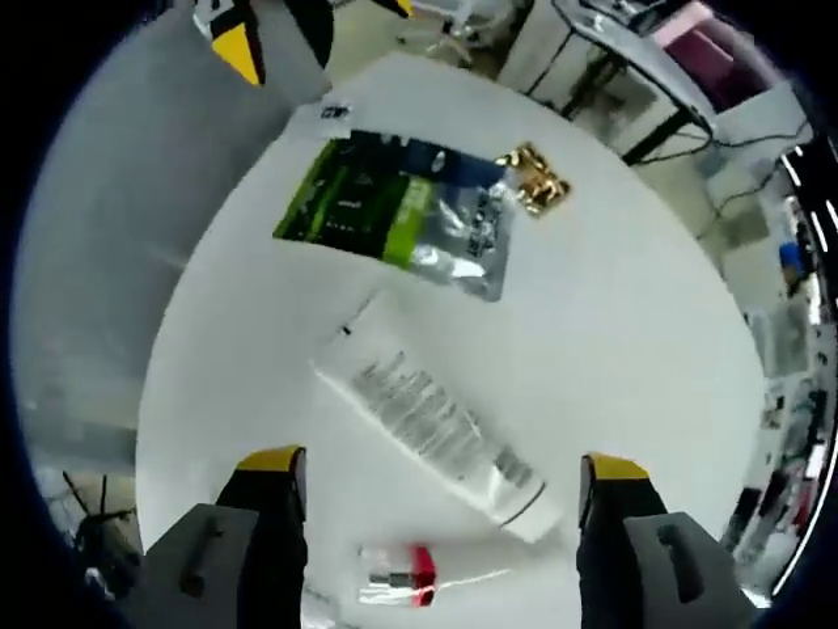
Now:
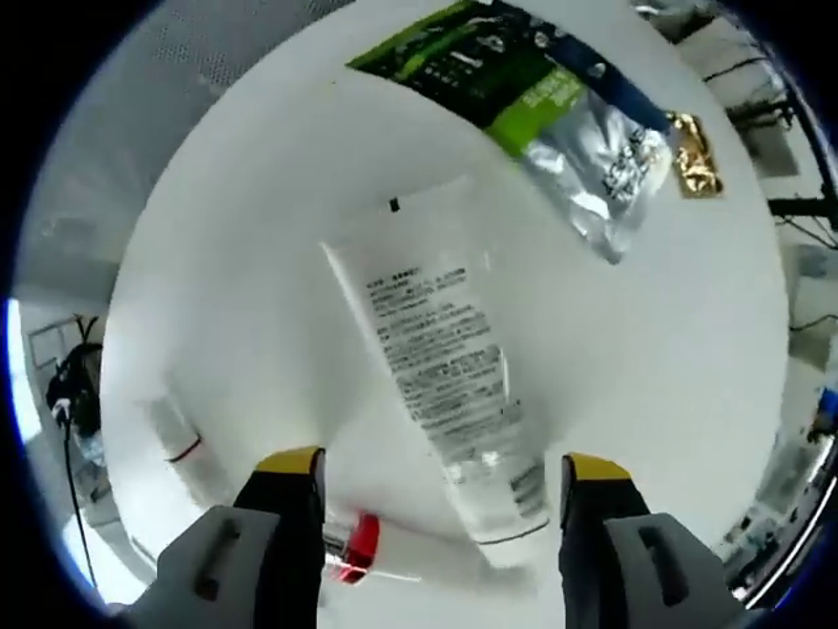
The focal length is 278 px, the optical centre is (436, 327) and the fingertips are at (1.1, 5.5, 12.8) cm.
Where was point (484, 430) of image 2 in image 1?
[457, 438]
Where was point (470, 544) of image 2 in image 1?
[502, 532]
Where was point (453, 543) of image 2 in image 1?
[492, 541]
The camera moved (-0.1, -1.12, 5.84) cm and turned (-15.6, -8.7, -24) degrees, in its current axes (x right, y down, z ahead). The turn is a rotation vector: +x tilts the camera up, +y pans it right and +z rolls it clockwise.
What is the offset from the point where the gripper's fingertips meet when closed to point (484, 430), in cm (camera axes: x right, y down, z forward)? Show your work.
In image 1: (457, 438)
Lens distortion: small
With the camera's turn undone = (457, 438) rotated by (15.6, 8.7, 24) degrees = (467, 367)
Disparity in y = 367 - 430 = -63 px
Pixels from centre = 367 - 327 = 40 px
Depth = (focal length * move down - pixels from centre * move ahead) / disparity = (278 * (-1.12) - 40 * 5.84) / (-63) = (-311.36 - 233.6) / (-63) = -544.96 / (-63) = 8.7 cm
Right of the camera: about 1.6 cm
Down from the camera: about 3.4 cm
Offset = (right, down, depth) - fingertips = (1.6, 3.4, 8.7) - (1.1, 5.5, 12.8) = (0.5, -2.1, -4.1) cm
Is that point where the fingertips would close? no
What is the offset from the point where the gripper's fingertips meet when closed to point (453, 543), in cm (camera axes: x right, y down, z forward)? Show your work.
In image 1: (492, 541)
Lens distortion: too large to triangulate
Estimated depth: about 13.3 cm
Right of the camera: about 1.1 cm
Down from the camera: about 13.3 cm
Offset = (right, down, depth) - fingertips = (1.1, 13.3, 13.3) - (1.1, 5.5, 12.8) = (0.0, 7.8, 0.5) cm
Is that point where the fingertips would close? no
